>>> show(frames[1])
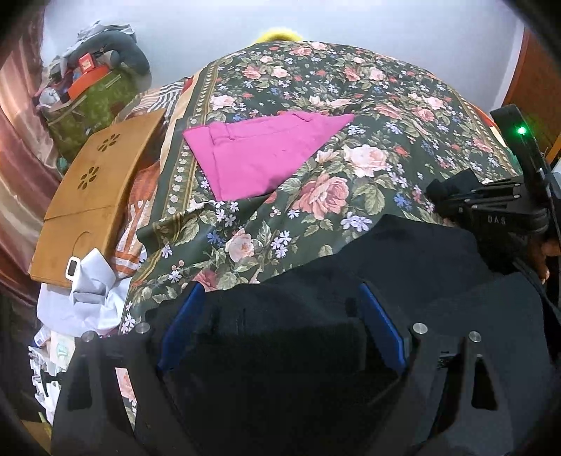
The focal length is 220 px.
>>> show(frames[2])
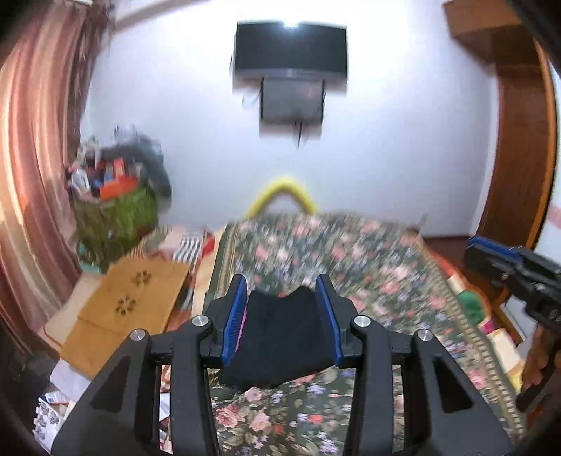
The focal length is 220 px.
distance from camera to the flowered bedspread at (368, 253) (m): 0.69
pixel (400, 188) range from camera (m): 1.54
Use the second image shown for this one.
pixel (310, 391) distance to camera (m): 0.29
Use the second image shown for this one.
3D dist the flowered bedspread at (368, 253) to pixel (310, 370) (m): 0.47
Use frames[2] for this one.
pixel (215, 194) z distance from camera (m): 1.52
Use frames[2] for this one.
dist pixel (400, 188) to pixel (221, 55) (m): 1.67
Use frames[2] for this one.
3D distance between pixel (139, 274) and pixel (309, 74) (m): 1.39
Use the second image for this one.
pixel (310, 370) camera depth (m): 0.33
